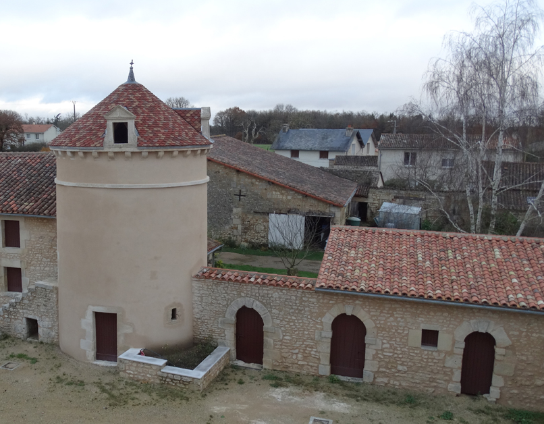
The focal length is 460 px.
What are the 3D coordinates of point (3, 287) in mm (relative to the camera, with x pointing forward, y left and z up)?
(16330, 9353, -2644)

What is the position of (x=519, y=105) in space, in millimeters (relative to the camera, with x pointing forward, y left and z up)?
(17572, -9575, 4115)

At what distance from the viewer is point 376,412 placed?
10962mm

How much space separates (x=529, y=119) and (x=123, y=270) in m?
15.9

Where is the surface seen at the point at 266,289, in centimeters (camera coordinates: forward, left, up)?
(1265, 14, -213)

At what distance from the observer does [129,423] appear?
10.7 m

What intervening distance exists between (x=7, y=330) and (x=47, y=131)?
67920 mm

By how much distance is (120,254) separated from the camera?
13070 mm

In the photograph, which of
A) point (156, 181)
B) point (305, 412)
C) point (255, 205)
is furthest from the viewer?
point (255, 205)

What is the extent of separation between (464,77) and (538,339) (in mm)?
11515

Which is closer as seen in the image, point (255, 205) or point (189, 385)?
point (189, 385)

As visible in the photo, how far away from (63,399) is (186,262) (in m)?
4.60

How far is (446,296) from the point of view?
1093cm

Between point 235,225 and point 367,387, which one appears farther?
point 235,225

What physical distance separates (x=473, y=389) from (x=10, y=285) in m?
15.2

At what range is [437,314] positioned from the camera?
11314 mm

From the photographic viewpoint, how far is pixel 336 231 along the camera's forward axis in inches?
553

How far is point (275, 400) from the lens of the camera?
11.6 m

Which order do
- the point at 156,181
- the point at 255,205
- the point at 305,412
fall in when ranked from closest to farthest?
the point at 305,412
the point at 156,181
the point at 255,205

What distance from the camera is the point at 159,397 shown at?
11702 mm

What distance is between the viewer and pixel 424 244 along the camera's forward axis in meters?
13.0

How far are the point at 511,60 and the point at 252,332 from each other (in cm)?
1405

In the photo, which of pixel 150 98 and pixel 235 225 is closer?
pixel 150 98
